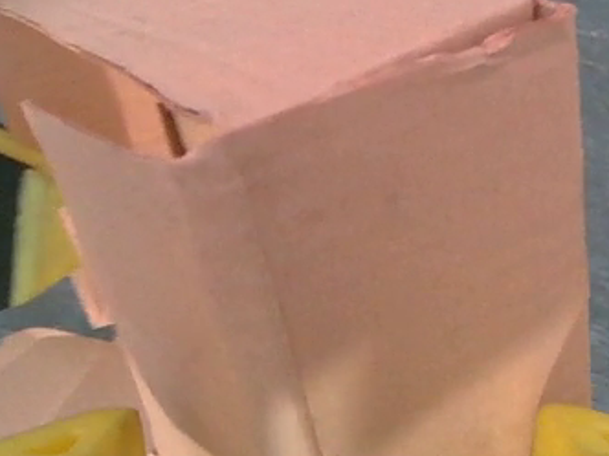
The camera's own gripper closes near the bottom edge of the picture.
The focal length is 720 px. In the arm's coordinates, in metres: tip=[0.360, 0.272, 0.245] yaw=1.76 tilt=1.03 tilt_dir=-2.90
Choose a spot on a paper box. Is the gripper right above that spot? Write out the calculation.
Paper box: pixel (382, 286)
Going straight down, the gripper lands at: (336, 439)
Offset right in the image ~ 0.008 m
Offset up in the image ~ 0.009 m
Image right, in the arm's axes = (cos(yaw), sin(yaw)) = (cos(1.76), sin(1.76)) = (-0.188, 0.982)
Image up, in the arm's axes = (-sin(yaw), cos(yaw)) = (-0.982, -0.188)
Move = offset right * image right + offset up * image up = 0.008 * (-0.188, 0.982) + 0.009 * (-0.982, -0.188) = (-0.010, 0.006) m
Goal = tip + move = (0.360, 0.272) + (-0.010, 0.006) = (0.350, 0.278) m
Length of the move = sqrt((-0.010)**2 + 0.006**2) = 0.012 m
Lined up (within 0.02 m)? 0.012 < 0.02, so yes
